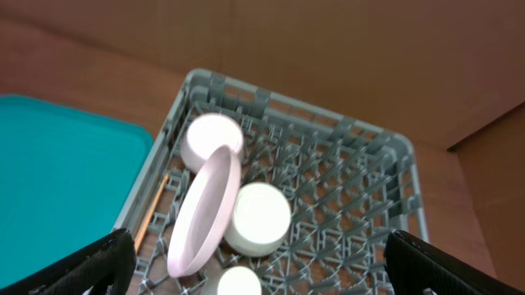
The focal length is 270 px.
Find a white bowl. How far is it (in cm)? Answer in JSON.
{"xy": [214, 131], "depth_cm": 46.4}
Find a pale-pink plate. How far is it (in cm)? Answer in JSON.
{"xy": [207, 209], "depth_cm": 38.3}
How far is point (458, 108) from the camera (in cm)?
60.3
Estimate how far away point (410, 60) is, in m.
0.526
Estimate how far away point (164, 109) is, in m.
0.581
